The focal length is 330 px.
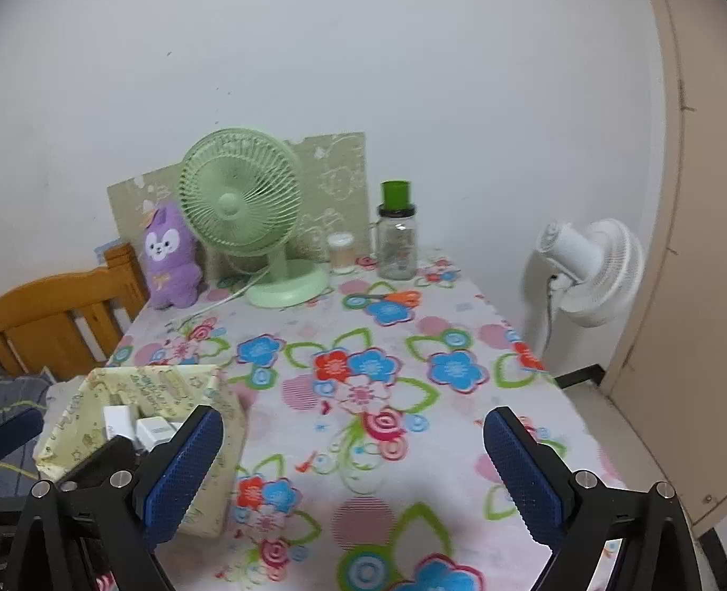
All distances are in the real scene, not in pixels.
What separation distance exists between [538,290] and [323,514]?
2.919ft

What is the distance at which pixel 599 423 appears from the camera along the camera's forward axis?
3.375ft

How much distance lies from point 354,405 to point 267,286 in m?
0.329

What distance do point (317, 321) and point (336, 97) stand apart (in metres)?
0.449

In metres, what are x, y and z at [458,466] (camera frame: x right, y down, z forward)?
(0.098, 0.171, 0.288)

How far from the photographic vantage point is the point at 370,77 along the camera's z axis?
56.3cm

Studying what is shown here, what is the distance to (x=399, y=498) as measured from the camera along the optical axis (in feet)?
0.866

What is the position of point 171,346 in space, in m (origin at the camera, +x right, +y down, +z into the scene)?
(-0.335, 0.085, 0.494)

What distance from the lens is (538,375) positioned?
0.387m

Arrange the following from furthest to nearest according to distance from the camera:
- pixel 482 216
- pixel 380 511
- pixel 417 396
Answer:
pixel 482 216
pixel 417 396
pixel 380 511

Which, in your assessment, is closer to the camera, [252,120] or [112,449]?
[112,449]

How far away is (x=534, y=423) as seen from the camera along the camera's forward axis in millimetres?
320

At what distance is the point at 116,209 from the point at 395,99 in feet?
2.193

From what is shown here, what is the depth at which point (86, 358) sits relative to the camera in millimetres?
707

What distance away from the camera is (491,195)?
73.2 cm

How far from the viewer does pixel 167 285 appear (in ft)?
1.908

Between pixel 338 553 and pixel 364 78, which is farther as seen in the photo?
pixel 364 78
